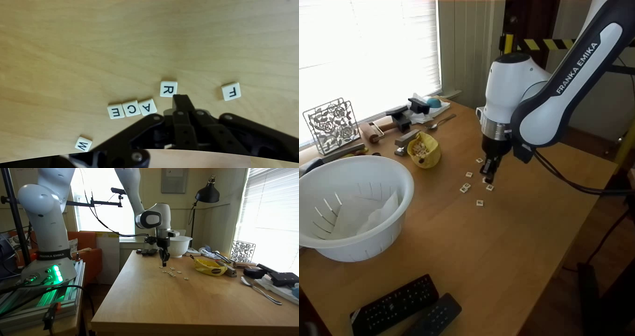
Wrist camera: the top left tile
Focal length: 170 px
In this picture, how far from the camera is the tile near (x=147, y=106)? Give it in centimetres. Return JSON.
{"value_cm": 20.5}
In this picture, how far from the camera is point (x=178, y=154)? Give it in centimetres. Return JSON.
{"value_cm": 7.9}
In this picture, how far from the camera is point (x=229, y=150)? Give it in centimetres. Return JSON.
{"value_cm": 8.1}
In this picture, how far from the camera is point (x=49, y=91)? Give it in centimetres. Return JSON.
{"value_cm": 20.4}
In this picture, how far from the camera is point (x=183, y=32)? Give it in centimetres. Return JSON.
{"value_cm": 17.4}
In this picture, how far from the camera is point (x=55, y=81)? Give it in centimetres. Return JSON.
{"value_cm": 19.8}
